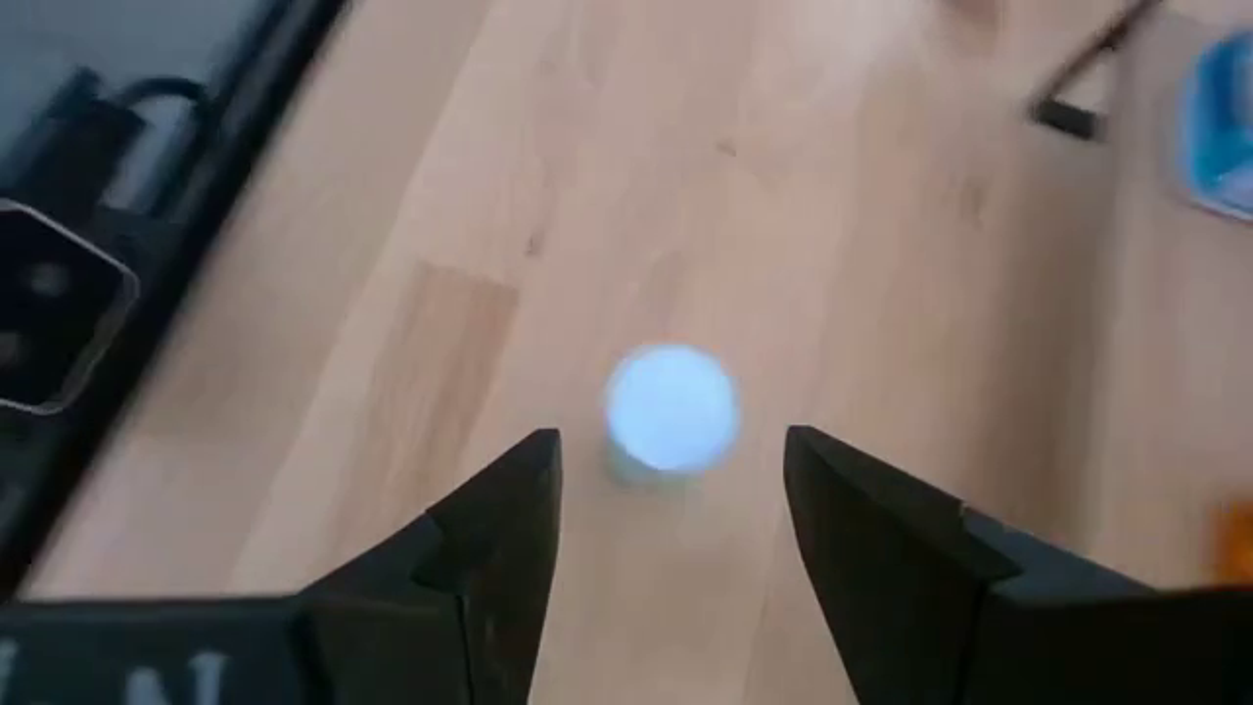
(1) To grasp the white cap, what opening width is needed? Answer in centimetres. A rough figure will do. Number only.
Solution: 3
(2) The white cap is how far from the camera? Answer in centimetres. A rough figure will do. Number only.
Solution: 13
